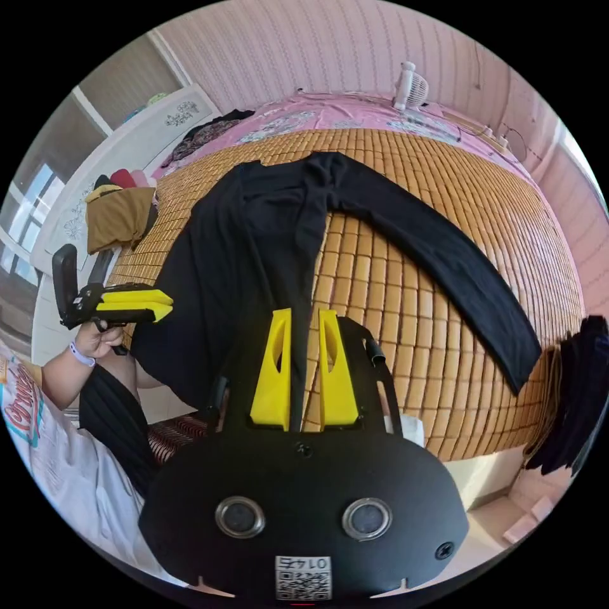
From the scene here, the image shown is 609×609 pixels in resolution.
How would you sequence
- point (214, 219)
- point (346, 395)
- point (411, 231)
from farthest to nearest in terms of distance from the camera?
point (214, 219), point (411, 231), point (346, 395)

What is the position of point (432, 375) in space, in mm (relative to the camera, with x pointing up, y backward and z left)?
(-79, -175, -153)

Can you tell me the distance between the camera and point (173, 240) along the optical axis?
0.360 meters

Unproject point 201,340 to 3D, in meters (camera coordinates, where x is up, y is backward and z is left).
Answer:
(-0.046, -0.246, 0.162)

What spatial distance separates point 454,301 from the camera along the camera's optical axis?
0.186 meters

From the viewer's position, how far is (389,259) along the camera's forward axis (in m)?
0.225

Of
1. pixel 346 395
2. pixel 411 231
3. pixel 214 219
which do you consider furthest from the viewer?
pixel 214 219

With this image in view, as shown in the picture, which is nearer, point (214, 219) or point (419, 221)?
point (419, 221)

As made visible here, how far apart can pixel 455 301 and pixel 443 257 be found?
2.50 inches

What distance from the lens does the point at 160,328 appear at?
26.6cm

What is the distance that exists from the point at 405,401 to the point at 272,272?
24.2 cm

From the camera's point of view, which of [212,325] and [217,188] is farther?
[217,188]

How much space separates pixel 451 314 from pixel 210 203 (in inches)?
19.61

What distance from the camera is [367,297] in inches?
8.59

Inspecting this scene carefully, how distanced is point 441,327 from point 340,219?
215 mm

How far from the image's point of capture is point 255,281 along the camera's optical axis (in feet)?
0.820

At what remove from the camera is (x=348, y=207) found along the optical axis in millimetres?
254

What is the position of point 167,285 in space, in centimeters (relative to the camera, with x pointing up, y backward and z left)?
(5.0, -29.5, 28.0)

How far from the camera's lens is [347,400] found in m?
0.063

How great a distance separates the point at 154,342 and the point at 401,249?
0.452m

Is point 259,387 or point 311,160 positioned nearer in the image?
point 259,387

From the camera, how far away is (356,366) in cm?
7.6

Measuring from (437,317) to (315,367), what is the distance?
6.64 inches
